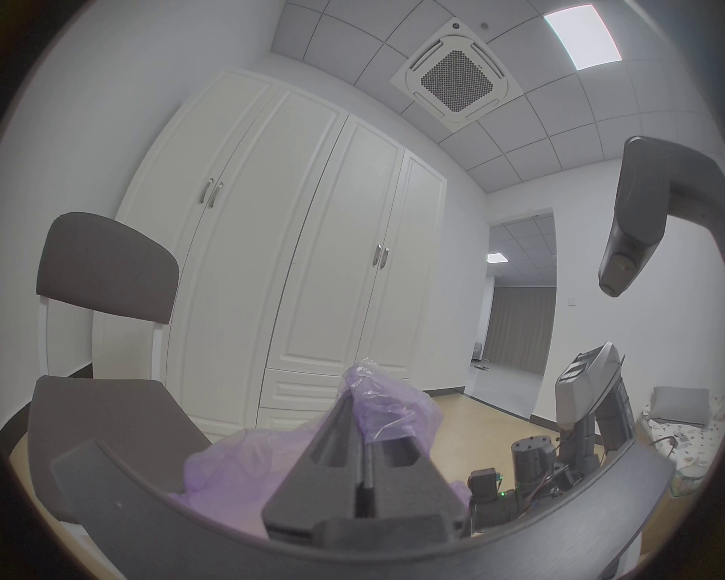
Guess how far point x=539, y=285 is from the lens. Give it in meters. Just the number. 5.069
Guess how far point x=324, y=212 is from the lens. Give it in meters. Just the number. 0.825
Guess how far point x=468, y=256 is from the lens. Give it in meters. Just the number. 2.240
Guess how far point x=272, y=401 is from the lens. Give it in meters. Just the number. 0.725
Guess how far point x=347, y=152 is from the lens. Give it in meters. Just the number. 0.863
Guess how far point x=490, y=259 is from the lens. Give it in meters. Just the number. 4.689
